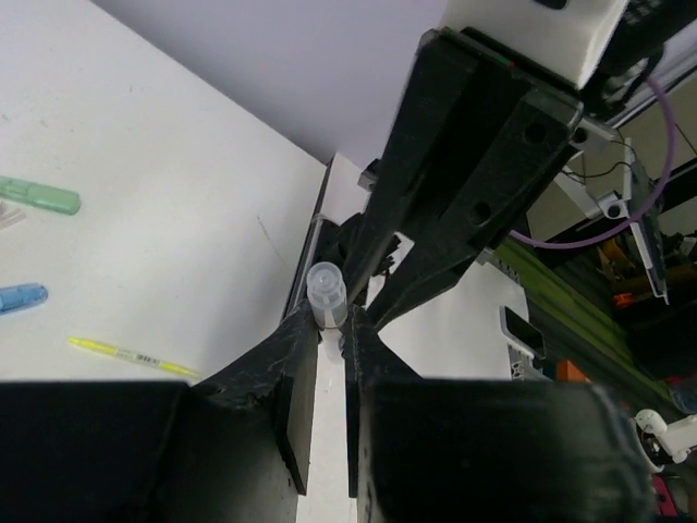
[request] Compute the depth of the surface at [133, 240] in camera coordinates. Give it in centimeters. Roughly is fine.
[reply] 52 centimeters
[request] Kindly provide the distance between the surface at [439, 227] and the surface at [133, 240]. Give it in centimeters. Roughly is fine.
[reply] 46 centimeters
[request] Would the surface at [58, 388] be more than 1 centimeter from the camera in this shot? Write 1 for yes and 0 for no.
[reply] 1
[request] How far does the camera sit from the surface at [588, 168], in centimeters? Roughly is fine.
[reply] 86 centimeters
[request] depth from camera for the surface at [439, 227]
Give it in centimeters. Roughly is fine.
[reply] 17 centimeters
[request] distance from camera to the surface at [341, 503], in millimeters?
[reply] 515 millimeters
